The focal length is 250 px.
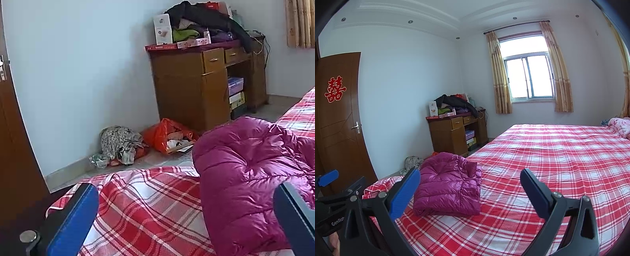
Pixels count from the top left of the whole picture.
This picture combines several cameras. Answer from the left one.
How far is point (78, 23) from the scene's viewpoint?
5.341 ft

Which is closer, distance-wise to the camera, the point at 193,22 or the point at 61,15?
the point at 61,15

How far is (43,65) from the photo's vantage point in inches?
60.58

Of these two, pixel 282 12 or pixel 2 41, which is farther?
pixel 282 12

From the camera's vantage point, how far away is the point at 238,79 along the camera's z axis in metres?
2.095

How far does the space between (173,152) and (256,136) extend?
1.385 metres

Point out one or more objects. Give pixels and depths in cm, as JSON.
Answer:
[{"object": "magenta puffer jacket", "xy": [258, 183], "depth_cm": 34.0}]

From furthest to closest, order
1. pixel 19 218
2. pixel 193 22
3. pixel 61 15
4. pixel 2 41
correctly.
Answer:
pixel 193 22 > pixel 61 15 > pixel 2 41 > pixel 19 218

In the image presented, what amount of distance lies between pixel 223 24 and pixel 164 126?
1.004 metres

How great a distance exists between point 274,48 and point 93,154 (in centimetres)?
202.4

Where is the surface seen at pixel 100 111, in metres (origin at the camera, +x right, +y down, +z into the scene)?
(-0.446, -0.124, 1.881)

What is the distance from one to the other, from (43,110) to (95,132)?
0.454 m

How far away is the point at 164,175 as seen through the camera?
1.756ft

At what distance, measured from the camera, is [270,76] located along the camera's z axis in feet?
7.829

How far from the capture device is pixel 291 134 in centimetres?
42.9

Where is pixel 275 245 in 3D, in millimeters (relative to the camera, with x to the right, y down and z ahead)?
(155, 163, 277)

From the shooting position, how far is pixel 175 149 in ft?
5.867

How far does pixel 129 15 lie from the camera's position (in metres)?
1.869
